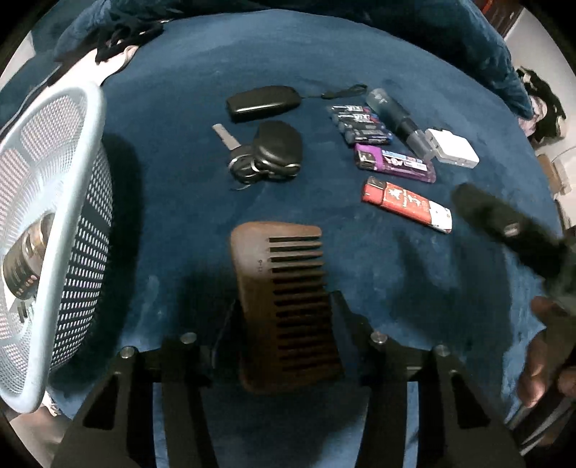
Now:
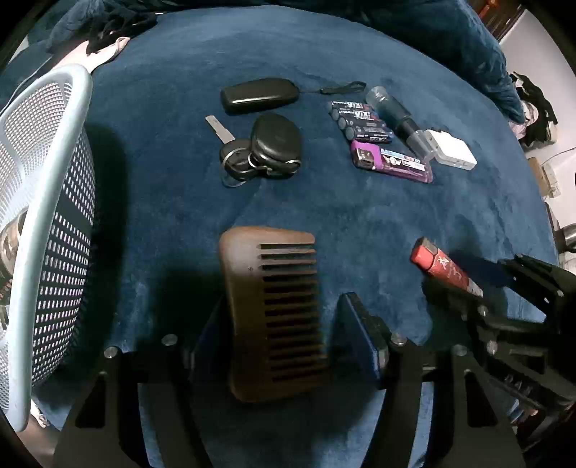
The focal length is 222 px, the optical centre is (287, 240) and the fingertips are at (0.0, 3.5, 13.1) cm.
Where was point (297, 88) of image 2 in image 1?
[298, 94]
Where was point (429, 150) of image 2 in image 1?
[428, 150]
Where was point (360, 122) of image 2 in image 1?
[359, 125]
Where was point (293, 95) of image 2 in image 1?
[294, 101]
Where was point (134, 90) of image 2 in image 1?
[142, 101]
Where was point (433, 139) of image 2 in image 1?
[433, 138]
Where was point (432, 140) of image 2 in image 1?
[432, 140]
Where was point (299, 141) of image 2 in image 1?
[300, 145]
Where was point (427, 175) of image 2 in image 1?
[430, 175]
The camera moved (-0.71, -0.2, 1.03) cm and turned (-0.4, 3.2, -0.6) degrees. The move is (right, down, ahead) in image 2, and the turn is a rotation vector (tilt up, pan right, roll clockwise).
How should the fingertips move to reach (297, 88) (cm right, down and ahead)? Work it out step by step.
Same point in image 1: (298, 94)
Lens distortion: noticeable, but triangulation still works here
With the camera's turn undone = (298, 94) rotated by (0.4, -3.2, 0.6) degrees = (287, 92)
Disparity in x = 287 - 297 = -10 px
Pixels from centre = 287 - 287 = 0 px
Depth = (focal length · move right - pixels from centre · move ahead) / disparity = (222 · (-0.71) - 0 · 1.03) / (-10) = (-157.62 - 0) / (-10) = -157.62 / (-10) = 15.8 cm
Right of the camera ≈ 0.8 cm
Down from the camera ≈ -13.1 cm
Offset = (right, down, depth) - fingertips = (0.8, -13.1, 15.8) - (0.0, 3.5, 13.1) = (0.8, -16.6, 2.7) cm
Would the fingertips close on that exact spot? no
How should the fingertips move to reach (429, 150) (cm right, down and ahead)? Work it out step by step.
Same point in image 1: (428, 150)
Lens distortion: noticeable, but triangulation still works here
With the camera's turn undone = (428, 150) rotated by (0.4, -3.2, 0.6) degrees = (412, 153)
Disparity in x = 412 - 429 = -17 px
Pixels from centre = 412 - 287 = 125 px
Depth = (focal length · move right - pixels from centre · move ahead) / disparity = (222 · (-0.71) - 125 · 1.03) / (-17) = (-157.62 - 128.75) / (-17) = -286.37 / (-17) = 16.8 cm
Right of the camera ≈ 13.5 cm
Down from the camera ≈ -8.5 cm
Offset = (right, down, depth) - fingertips = (13.5, -8.5, 16.8) - (0.0, 3.5, 13.1) = (13.5, -12.0, 3.7) cm
Would the fingertips close on that exact spot? no
